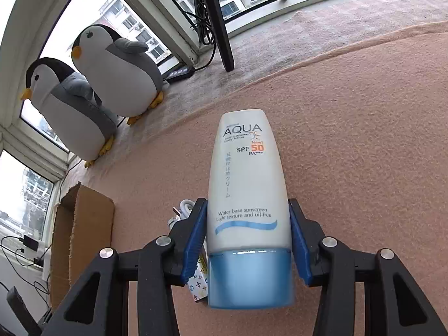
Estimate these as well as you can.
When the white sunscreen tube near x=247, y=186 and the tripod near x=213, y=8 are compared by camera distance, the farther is the tripod.
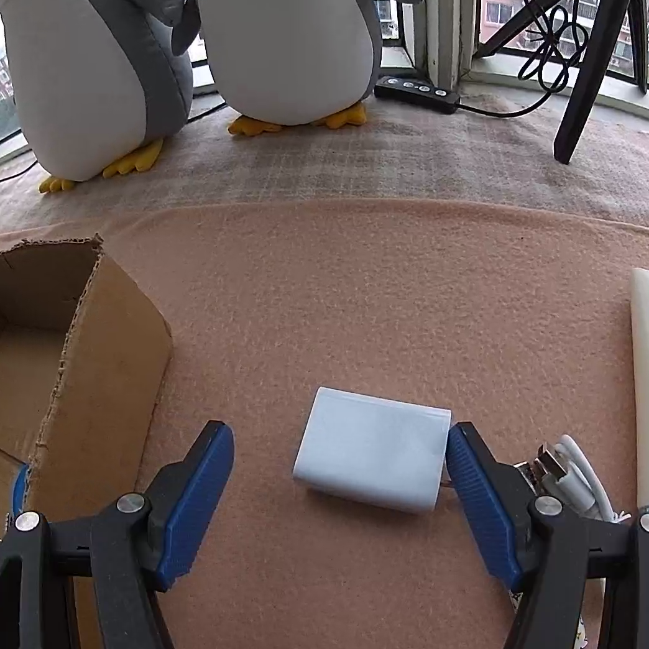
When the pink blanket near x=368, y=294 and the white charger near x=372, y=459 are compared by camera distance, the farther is the pink blanket.
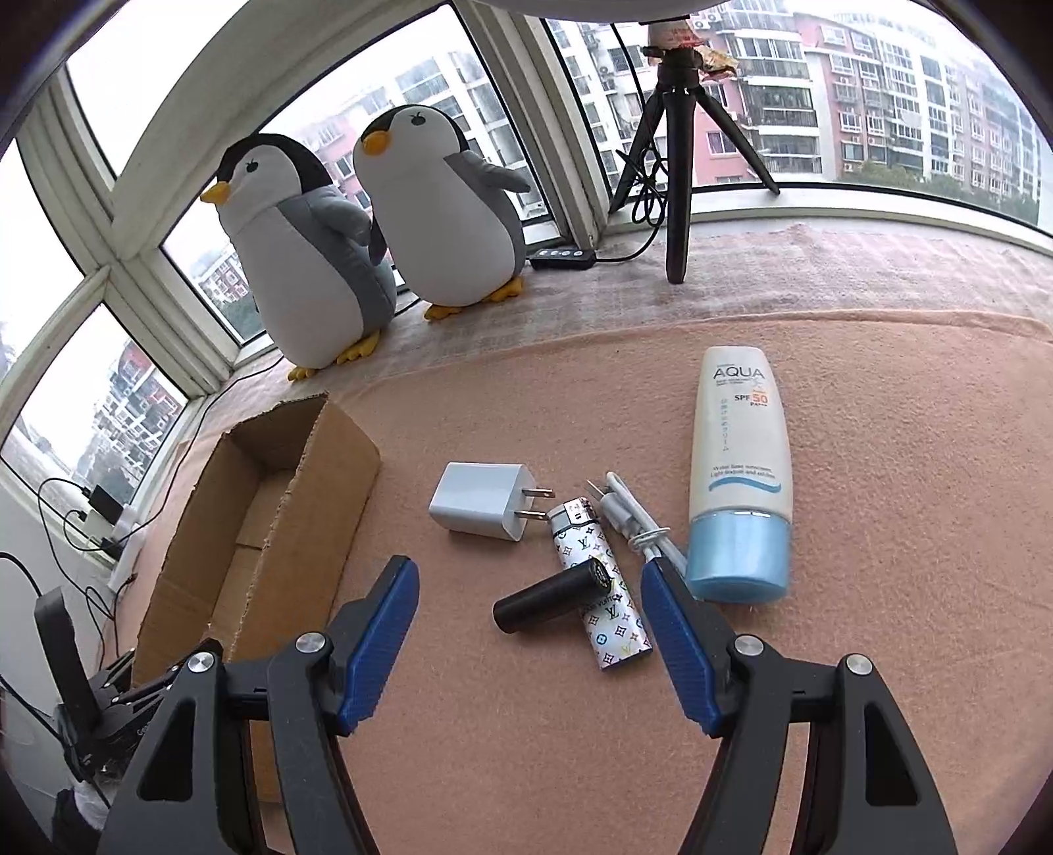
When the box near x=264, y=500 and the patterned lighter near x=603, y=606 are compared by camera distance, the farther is the box.
